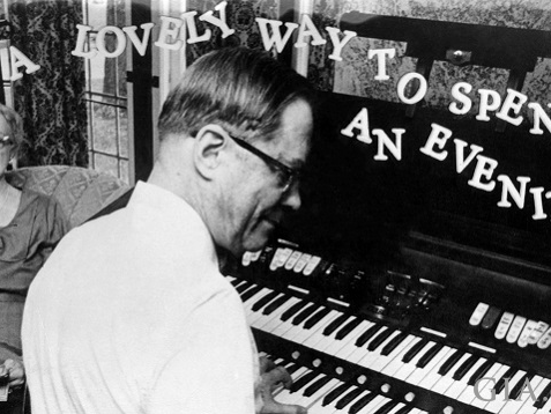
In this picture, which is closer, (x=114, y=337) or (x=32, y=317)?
(x=114, y=337)

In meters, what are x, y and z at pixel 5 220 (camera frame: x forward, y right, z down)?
(1.65, -0.67, 0.03)

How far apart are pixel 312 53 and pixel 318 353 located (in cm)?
79

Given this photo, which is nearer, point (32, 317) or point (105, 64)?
point (32, 317)

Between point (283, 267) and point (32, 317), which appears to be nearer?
point (32, 317)

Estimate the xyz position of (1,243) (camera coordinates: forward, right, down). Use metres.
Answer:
(1.62, -0.67, 0.09)

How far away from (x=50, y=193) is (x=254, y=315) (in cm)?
70

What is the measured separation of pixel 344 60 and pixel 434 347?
0.80 metres

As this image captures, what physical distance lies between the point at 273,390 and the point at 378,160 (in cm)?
60

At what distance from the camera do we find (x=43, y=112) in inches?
68.2

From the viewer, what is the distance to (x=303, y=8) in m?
1.47

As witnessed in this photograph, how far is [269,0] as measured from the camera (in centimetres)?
147

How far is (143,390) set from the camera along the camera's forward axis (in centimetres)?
91

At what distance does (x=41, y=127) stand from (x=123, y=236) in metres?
1.00

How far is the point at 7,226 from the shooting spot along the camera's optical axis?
5.40ft

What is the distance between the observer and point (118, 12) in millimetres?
1485

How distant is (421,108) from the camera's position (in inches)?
63.0

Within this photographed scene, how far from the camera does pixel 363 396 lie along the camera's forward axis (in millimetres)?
1448

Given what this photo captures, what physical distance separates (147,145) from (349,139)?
573 mm

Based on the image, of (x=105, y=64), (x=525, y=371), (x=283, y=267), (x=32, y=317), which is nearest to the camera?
(x=32, y=317)

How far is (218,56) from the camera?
1078 millimetres

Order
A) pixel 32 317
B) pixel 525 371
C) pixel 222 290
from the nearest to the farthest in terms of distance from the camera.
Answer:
pixel 222 290, pixel 32 317, pixel 525 371

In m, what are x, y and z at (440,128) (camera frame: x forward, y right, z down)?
(1.54, 0.37, -0.18)
